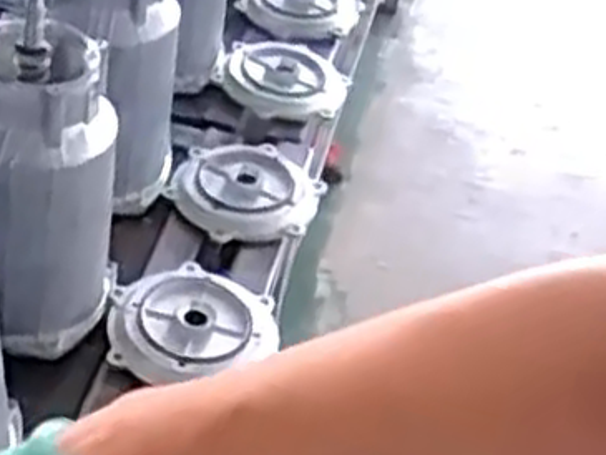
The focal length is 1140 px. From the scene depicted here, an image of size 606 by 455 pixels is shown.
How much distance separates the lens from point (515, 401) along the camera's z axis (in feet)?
1.369

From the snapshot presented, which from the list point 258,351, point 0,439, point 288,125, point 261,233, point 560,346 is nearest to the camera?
point 560,346

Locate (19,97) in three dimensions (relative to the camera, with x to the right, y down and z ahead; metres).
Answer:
(-0.181, -0.083, 0.717)

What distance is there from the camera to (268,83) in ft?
3.701

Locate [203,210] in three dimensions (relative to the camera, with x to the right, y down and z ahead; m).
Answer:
(-0.085, -0.015, 0.967)

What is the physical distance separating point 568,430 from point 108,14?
0.548 m

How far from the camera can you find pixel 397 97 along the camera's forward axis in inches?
109.51

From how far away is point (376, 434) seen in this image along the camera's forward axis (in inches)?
16.63

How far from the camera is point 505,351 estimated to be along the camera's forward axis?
16.33 inches

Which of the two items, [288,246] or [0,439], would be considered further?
[288,246]

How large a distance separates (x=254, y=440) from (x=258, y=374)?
0.024 metres

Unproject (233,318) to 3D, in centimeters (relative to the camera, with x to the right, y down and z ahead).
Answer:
(-5.3, 6.8, 86.0)

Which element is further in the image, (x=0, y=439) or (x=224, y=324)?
(x=224, y=324)

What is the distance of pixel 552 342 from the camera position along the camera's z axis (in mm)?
413

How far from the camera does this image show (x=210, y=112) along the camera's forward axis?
1.097 metres

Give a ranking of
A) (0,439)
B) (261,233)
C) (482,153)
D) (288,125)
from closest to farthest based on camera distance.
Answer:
(0,439) < (261,233) < (288,125) < (482,153)

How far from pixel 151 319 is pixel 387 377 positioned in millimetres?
446

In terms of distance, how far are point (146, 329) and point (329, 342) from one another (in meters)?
0.428

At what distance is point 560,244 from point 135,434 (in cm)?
223.2

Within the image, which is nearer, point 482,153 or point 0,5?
point 0,5

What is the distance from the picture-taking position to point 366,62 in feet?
9.501

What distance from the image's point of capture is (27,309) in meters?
0.793

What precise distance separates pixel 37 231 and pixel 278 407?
0.394 meters
